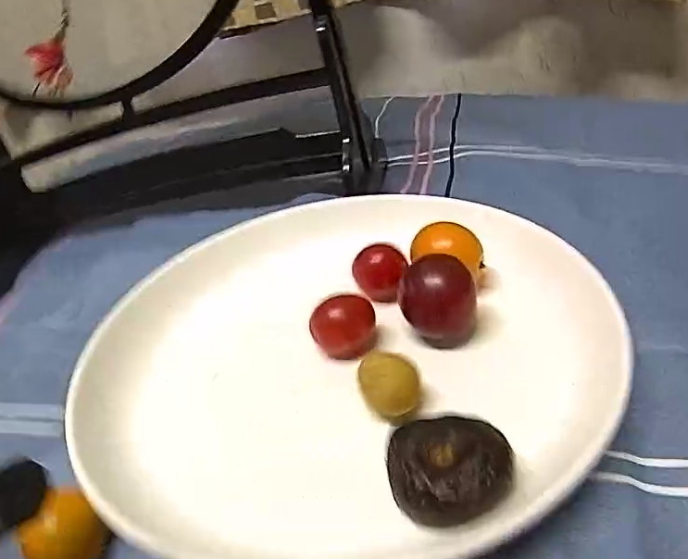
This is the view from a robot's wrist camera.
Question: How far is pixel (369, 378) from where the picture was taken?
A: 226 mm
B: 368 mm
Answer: A

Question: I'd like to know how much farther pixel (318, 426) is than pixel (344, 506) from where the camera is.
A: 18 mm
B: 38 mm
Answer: B

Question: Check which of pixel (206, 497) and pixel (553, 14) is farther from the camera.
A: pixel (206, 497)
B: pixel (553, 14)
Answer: B

